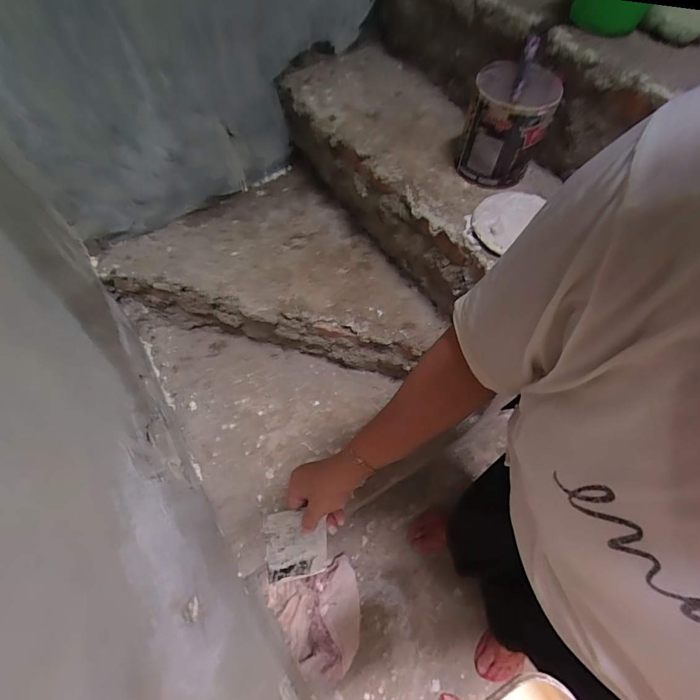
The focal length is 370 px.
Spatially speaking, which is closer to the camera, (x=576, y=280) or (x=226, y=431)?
(x=576, y=280)

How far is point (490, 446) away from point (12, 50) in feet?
4.356

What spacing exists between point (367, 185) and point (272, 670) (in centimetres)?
96.4

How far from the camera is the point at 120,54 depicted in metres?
0.650

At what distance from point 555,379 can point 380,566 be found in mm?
908

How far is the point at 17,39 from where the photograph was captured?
0.586 metres

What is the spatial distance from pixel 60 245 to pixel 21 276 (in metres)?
0.284

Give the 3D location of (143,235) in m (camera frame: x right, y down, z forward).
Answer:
(-0.512, -0.284, 0.924)

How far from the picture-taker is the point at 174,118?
2.582ft

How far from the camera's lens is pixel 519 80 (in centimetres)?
66.2

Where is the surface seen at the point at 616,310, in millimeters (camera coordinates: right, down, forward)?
(145, -21, 204)

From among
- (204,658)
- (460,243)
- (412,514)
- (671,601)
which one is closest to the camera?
(671,601)

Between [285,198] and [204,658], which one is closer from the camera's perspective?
[204,658]

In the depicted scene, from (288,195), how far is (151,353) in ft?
1.833

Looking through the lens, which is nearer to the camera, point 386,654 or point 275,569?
point 275,569

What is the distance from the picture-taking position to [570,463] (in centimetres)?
24.3

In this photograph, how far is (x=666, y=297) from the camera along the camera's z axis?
0.183 m

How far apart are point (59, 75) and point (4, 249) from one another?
37.1 cm

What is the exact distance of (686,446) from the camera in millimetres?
188

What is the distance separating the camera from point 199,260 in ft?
2.964

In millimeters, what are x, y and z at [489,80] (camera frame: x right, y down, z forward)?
(249, -481, 667)

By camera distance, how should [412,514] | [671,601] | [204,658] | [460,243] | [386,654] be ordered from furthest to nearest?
[412,514] > [386,654] > [460,243] > [204,658] > [671,601]

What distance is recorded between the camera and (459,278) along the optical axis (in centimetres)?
71.1
